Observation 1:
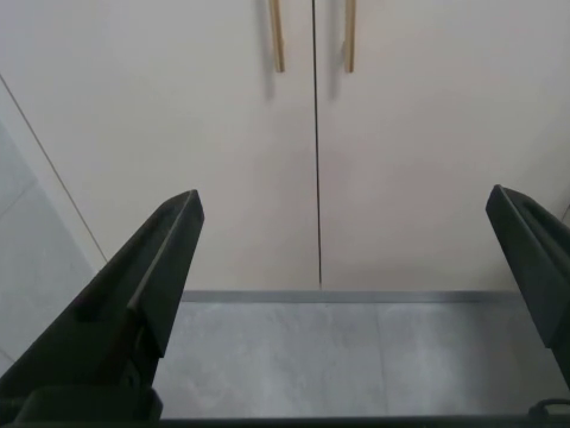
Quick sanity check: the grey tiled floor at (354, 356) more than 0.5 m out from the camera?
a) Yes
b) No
a)

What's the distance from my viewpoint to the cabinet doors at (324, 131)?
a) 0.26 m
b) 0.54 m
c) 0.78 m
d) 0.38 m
b)

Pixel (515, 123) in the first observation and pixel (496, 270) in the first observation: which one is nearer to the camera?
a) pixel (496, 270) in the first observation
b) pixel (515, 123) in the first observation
b)

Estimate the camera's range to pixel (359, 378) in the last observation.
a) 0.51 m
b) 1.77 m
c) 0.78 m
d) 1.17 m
c)

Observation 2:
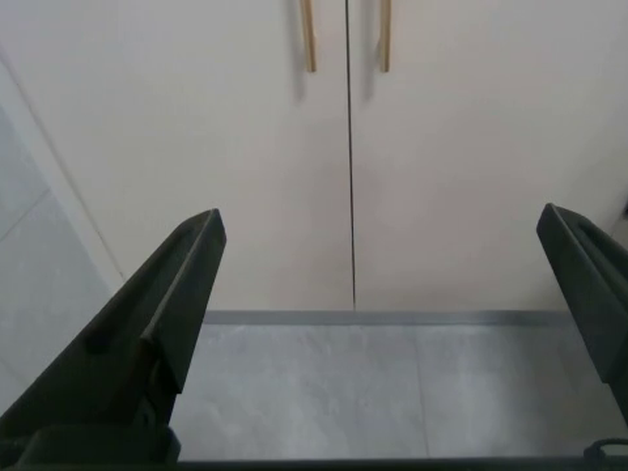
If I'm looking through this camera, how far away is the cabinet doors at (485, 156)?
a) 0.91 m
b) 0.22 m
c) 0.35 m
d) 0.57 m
d)

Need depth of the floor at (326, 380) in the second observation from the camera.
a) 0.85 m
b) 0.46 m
a)

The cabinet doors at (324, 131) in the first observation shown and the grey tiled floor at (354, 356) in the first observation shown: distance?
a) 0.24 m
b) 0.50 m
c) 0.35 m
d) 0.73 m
b)

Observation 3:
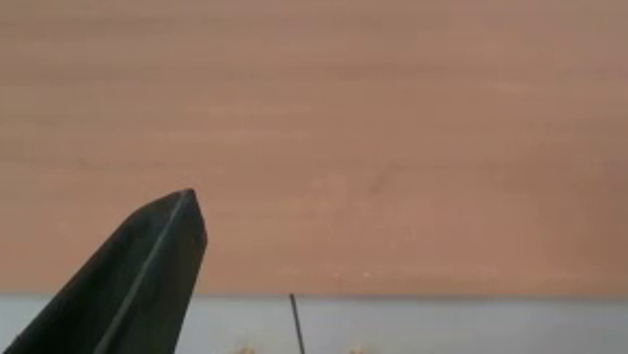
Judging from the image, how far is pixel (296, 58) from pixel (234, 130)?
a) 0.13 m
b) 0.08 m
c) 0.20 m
a)

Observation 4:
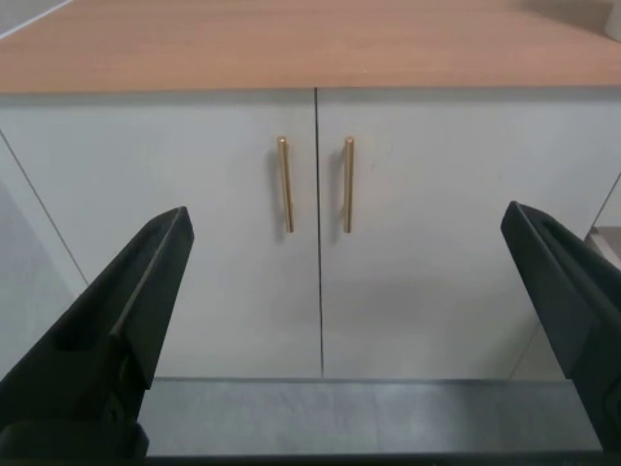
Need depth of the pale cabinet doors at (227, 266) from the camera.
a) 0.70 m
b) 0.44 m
a)

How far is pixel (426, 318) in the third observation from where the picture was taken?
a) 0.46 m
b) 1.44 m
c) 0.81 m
a)

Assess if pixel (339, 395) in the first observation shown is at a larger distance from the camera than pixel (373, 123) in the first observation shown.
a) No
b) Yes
b)

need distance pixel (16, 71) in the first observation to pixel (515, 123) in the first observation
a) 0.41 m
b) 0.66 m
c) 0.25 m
b)

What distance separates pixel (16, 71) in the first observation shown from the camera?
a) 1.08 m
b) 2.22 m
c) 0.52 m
c)

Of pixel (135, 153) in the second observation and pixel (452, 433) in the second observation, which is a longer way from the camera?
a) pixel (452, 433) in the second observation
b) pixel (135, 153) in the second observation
a)

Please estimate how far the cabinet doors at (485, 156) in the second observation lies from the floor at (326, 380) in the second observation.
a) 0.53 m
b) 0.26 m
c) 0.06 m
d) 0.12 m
a)

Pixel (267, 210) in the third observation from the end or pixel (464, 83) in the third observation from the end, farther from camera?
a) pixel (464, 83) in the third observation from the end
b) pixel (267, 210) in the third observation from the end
b)

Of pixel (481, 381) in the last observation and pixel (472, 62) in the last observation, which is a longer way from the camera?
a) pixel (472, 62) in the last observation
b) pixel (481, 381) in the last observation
b)

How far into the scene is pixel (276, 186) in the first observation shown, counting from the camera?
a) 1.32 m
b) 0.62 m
b)

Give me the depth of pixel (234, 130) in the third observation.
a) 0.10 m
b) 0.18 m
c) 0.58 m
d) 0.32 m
c)

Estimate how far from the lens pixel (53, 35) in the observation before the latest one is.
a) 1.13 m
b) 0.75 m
b)

